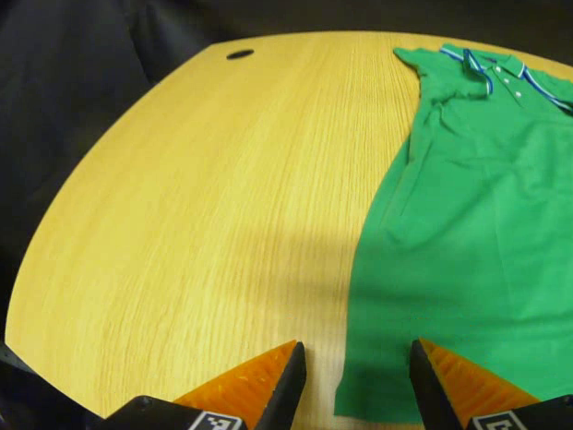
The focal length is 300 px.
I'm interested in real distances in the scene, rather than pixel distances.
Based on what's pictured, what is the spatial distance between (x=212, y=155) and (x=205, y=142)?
3.1 cm

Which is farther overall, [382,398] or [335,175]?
[335,175]

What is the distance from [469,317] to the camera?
0.437 feet

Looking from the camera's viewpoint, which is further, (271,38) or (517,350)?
(271,38)

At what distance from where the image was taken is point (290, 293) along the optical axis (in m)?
0.170

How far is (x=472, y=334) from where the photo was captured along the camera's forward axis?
0.127 meters

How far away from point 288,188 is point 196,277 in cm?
10.0

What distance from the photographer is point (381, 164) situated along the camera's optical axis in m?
0.227

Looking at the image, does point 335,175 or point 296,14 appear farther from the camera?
point 296,14

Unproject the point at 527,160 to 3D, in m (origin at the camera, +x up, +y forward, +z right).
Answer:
(0.063, 0.199, 0.213)

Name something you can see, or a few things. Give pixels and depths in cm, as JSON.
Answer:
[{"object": "wooden bench", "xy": [210, 197], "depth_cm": 23.5}, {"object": "green shirt", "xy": [522, 233], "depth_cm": 15.6}]

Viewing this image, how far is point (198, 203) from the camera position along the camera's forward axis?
23.3cm

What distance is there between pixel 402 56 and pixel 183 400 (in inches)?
19.50

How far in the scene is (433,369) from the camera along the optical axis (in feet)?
0.313

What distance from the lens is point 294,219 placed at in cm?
20.5

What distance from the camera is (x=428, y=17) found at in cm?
42.9

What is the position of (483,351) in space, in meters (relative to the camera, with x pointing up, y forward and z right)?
(-0.086, 0.118, 0.102)

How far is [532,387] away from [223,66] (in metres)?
0.597
